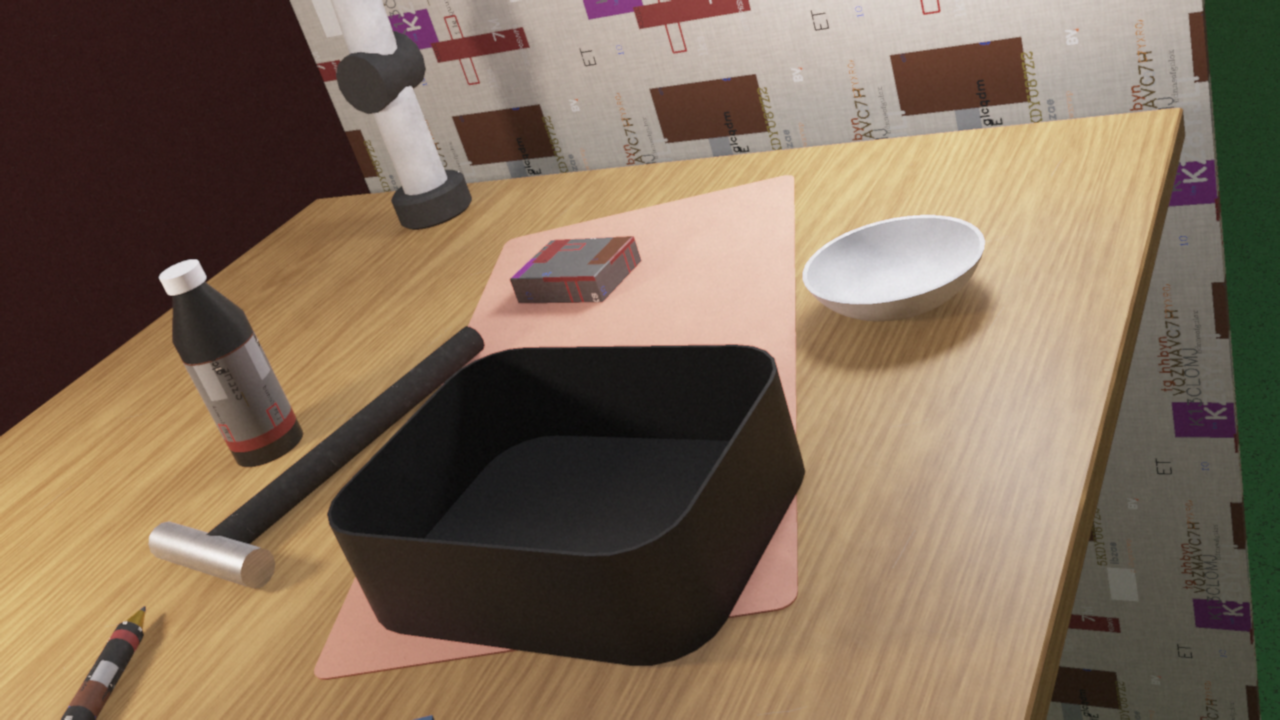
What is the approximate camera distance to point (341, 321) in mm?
1202

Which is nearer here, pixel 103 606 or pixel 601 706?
pixel 601 706

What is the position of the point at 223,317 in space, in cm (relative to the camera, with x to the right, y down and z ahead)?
(-31.1, -3.2, 94.9)

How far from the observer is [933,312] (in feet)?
2.95

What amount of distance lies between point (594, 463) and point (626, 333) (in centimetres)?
18.3

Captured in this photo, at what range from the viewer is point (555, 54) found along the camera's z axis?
143.0cm

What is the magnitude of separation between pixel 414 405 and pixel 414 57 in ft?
1.56

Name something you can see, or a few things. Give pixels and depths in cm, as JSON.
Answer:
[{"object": "hammer", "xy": [306, 475], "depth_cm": 91.4}, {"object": "bottle", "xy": [229, 369], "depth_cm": 95.6}]

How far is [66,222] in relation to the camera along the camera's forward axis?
3.00 meters

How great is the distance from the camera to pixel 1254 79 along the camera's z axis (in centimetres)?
333.7

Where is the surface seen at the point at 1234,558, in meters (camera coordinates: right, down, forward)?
(0.664, 0.222, 1.421)

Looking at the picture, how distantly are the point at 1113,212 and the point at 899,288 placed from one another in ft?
0.57

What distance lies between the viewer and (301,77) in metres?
3.44

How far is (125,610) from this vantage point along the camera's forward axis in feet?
2.85

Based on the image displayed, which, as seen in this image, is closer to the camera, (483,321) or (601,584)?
(601,584)

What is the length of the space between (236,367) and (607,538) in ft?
1.17

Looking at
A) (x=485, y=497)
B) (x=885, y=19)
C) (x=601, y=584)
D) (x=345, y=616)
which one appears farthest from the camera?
(x=885, y=19)

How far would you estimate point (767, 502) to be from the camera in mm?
724
